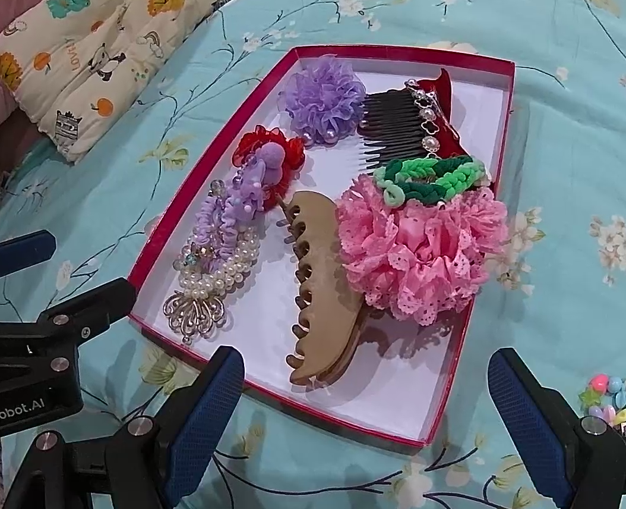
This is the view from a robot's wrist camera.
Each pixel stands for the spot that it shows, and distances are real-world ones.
How far apart, point to point, are the spot at pixel <268, 306> and the spot at pixel <222, 288>? Tell me briefly.
It's about 3.2 cm.
Is the camera closer to the spot at pixel <551, 338> than to the spot at pixel <165, 415>?
No
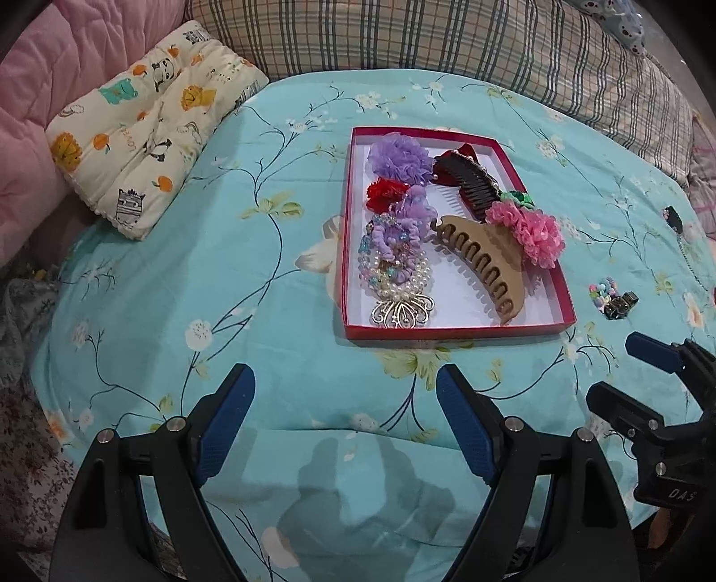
How far apart, point to point, are the spot at pixel <189, 380> and the spot at pixel <404, 138>? Tell me briefly.
It's about 35.3 cm.
Is the camera closer to the spot at pixel <326, 373> than to the spot at pixel <441, 176>?
Yes
